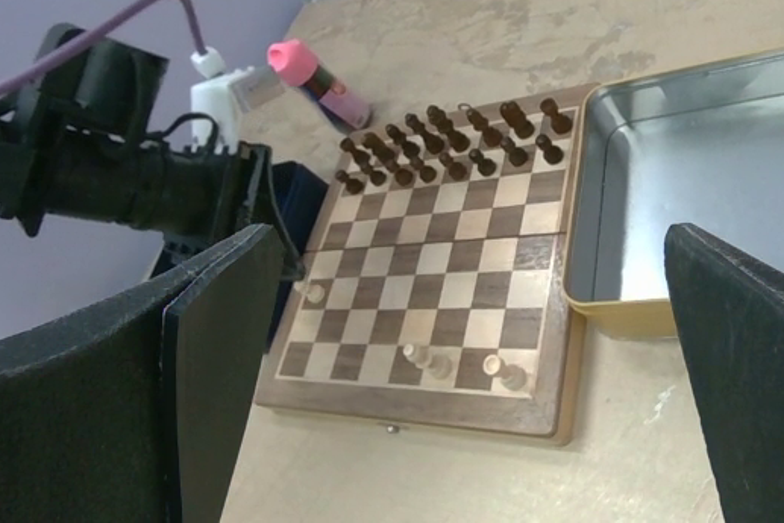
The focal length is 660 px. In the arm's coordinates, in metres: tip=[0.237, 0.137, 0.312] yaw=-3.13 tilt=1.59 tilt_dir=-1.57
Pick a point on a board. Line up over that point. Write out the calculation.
Board: pixel (431, 253)
Going straight down, the gripper lands at: (772, 511)
Error right in the picture ≈ -0.208 m
Error up in the picture ≈ 0.213 m
Picture right, in the arm's axes = (cos(yaw), sin(yaw)) = (cos(-3.13), sin(-3.13)) = (-1.000, -0.012)
Picture up, in the arm's axes = (-sin(yaw), cos(yaw)) = (0.012, -1.000)
Move = error right × picture right + error up × picture up = -0.208 × (-1.000, -0.012) + 0.213 × (0.012, -1.000) = (0.211, -0.211) m
New position = tip + move = (0.237, 0.137) + (0.211, -0.211) = (0.448, -0.074) m
Distance to move = √(0.211² + (-0.211)²) = 0.298 m
Lined up to begin with (within 0.02 m)? 0.298 ≥ 0.02, so no
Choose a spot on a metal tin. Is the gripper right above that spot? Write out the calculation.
Metal tin: pixel (718, 147)
Going straight down, the gripper lands at: (772, 511)
Error right in the picture ≈ 0.028 m, after correcting for the viewing angle (in raw pixels, the point is left of the landing spot)
Error up in the picture ≈ 0.242 m
Picture right, in the arm's axes = (cos(yaw), sin(yaw)) = (cos(-3.13), sin(-3.13)) = (-1.000, -0.012)
Picture up, in the arm's axes = (-sin(yaw), cos(yaw)) = (0.012, -1.000)
Move = error right × picture right + error up × picture up = 0.028 × (-1.000, -0.012) + 0.242 × (0.012, -1.000) = (-0.025, -0.242) m
New position = tip + move = (0.237, 0.137) + (-0.025, -0.242) = (0.212, -0.105) m
Distance to move = √((-0.025)² + (-0.242)²) = 0.243 m
Lined up (within 0.02 m)? 0.243 ≥ 0.02, so no
